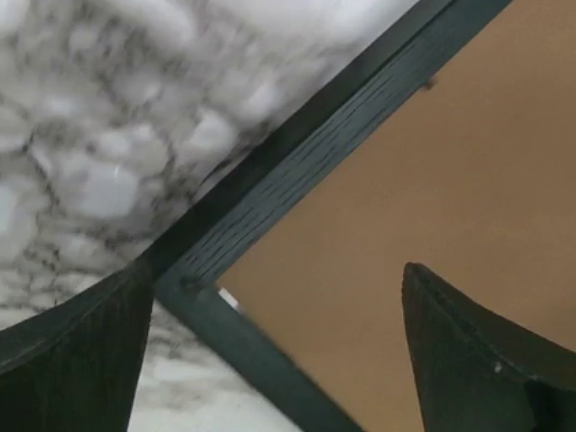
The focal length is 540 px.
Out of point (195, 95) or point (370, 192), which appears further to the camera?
point (370, 192)

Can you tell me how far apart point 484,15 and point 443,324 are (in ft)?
0.53

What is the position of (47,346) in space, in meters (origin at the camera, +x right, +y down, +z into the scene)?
(-0.039, 0.021, 0.089)

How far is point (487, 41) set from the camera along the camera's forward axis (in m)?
0.23

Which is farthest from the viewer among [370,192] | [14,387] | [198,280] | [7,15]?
[370,192]

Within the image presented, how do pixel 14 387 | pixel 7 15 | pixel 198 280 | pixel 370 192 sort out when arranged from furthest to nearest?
pixel 370 192 > pixel 198 280 > pixel 7 15 > pixel 14 387

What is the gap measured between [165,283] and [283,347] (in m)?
0.06

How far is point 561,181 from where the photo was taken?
0.27m

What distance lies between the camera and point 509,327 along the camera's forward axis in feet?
0.31

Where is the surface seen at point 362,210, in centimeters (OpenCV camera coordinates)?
(3.1, -0.2, 22.4)

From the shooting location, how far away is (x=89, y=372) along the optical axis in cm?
10.6

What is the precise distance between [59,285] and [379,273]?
5.15 inches

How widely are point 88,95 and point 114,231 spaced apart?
0.05 metres

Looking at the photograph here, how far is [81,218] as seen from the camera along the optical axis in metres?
0.20

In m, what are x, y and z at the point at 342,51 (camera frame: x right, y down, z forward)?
(0.022, -0.068, 0.220)

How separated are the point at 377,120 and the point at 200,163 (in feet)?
0.23

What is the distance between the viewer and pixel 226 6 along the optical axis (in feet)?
0.65

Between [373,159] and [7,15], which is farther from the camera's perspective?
[373,159]

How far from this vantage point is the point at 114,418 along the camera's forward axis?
0.391 feet

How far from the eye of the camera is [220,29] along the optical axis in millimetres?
199

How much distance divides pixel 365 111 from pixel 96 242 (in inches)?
4.48

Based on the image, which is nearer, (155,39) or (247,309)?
(155,39)

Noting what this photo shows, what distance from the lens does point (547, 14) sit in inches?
9.27
